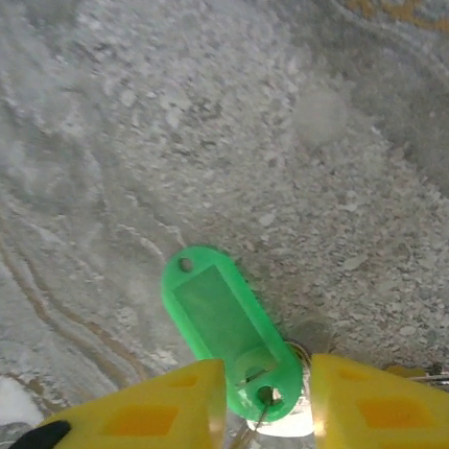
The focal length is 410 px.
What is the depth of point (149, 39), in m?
0.10
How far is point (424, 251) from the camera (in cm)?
9.2
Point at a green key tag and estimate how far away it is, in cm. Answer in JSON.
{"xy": [214, 309], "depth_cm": 10.3}
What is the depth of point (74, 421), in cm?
6.5
